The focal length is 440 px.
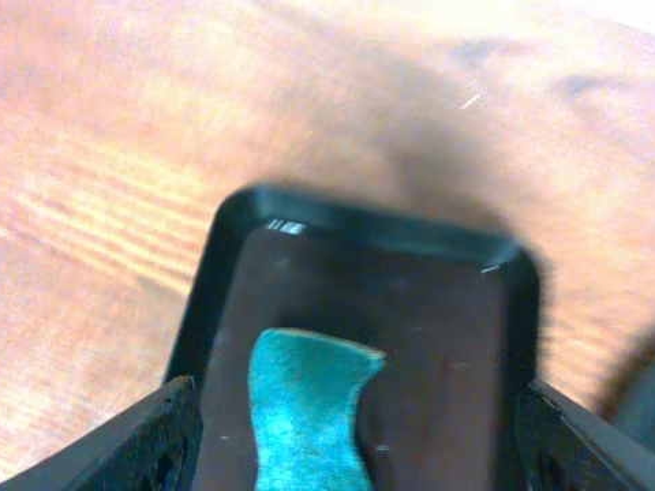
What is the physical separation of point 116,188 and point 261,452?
190 millimetres

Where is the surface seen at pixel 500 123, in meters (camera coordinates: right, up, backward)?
(0.128, 0.091, -0.319)

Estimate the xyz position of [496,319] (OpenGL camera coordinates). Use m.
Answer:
(0.106, -0.046, -0.270)

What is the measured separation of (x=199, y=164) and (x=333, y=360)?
16.1 centimetres

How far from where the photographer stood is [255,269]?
0.279 meters

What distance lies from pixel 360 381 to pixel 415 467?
0.062m

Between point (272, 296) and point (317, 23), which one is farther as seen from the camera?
point (317, 23)

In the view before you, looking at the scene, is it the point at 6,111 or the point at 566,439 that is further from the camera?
the point at 6,111

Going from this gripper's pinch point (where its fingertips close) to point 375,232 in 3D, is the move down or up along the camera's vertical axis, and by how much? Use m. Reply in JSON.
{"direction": "up", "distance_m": 0.042}

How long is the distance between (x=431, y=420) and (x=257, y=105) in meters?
0.239

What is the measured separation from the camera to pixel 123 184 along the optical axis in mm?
298

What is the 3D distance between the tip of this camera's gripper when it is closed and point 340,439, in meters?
0.142

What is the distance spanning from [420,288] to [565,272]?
0.100m

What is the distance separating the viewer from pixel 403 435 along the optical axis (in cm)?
24.7

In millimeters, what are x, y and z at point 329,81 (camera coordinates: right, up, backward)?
(2, 122, -329)

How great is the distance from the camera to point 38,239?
286 mm

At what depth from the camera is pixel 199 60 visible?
33.3 cm

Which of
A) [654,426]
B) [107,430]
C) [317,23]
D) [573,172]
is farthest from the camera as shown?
[317,23]

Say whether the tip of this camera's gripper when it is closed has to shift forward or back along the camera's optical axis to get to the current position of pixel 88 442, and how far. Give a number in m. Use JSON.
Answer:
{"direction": "back", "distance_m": 0.027}

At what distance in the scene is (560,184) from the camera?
0.304 meters

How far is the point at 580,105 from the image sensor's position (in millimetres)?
326

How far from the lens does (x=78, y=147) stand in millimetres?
307

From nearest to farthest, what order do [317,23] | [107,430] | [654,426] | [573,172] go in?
[107,430] < [654,426] < [573,172] < [317,23]

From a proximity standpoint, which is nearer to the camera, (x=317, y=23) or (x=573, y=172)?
(x=573, y=172)

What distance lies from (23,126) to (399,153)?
25.5 cm

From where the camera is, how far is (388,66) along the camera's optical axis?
0.335 meters

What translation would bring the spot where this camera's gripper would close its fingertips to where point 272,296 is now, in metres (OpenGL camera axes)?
(-0.039, 0.003, -0.179)
